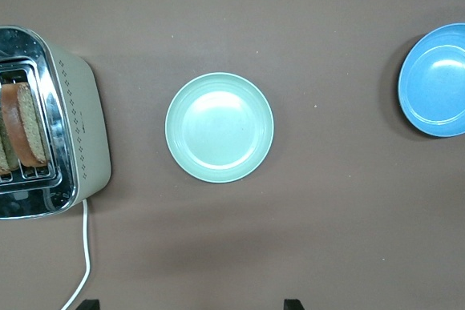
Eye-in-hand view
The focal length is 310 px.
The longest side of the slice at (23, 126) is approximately 10.4 centimetres.
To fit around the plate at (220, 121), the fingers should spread 19.9 centimetres.
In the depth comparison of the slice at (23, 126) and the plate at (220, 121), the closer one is the slice.
